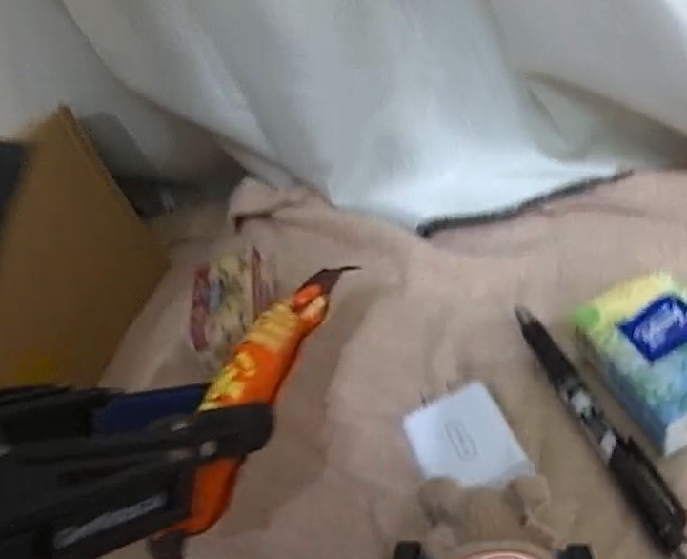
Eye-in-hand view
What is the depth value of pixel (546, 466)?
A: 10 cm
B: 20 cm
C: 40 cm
B
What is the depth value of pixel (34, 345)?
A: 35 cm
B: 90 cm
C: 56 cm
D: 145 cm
A
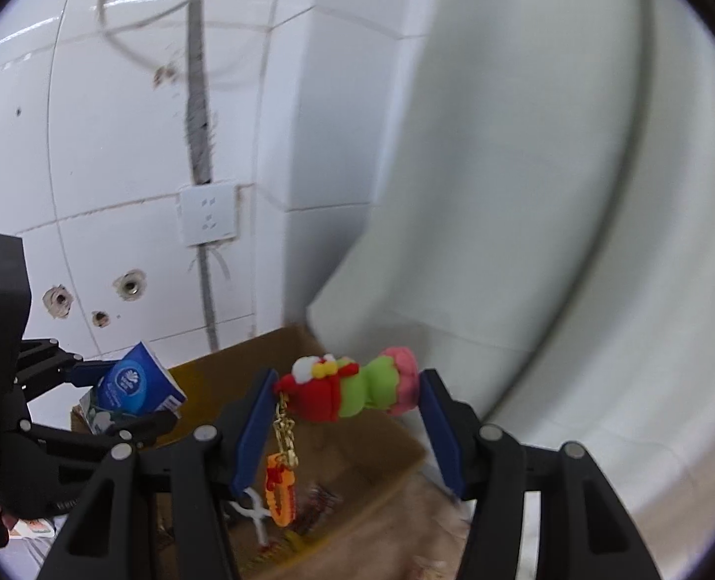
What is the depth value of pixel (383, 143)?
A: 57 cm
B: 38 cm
B
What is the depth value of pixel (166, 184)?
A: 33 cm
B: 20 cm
A
